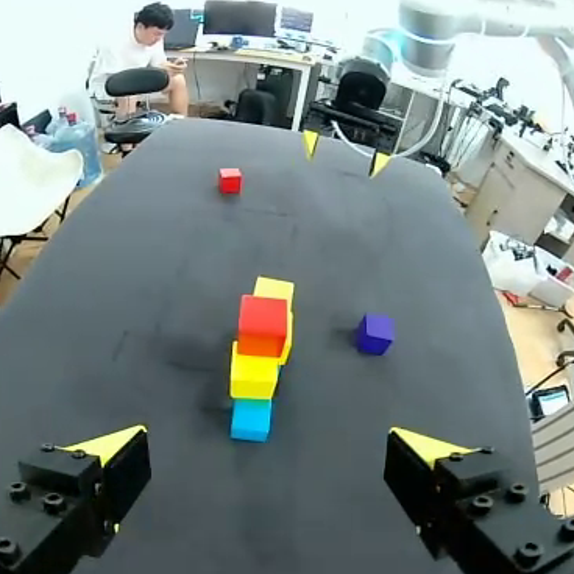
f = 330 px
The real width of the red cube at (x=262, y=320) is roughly 2.9 centimeters.
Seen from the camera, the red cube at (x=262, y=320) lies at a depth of 20.9 centimeters.
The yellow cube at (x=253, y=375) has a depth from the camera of 21.6 centimeters.
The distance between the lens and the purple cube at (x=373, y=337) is 32.4 centimeters.
